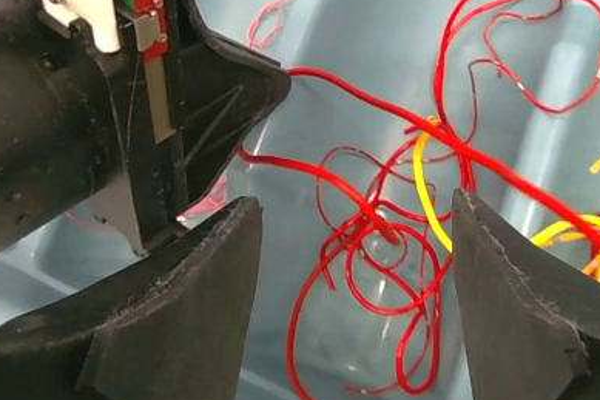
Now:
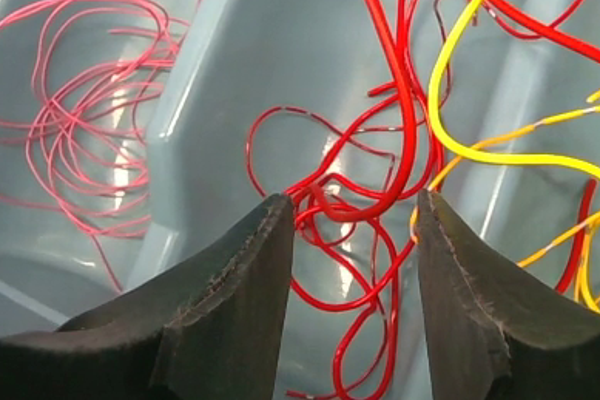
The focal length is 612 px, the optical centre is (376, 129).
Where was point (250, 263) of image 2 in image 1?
on the gripper
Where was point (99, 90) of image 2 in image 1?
hidden
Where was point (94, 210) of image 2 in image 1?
hidden
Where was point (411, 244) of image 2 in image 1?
[450, 259]
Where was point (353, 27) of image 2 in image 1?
[392, 73]
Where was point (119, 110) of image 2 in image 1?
hidden
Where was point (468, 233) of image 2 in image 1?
on the gripper
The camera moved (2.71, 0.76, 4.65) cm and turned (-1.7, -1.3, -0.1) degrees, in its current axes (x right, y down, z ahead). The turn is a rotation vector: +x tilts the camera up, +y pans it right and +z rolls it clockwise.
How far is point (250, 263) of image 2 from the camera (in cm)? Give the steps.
In image 1: it moves with the camera, so can't triangulate
Depth by eye: about 9.8 cm
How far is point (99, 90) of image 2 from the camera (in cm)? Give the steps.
In image 1: hidden, so can't triangulate
Depth by eye: about 31.1 cm
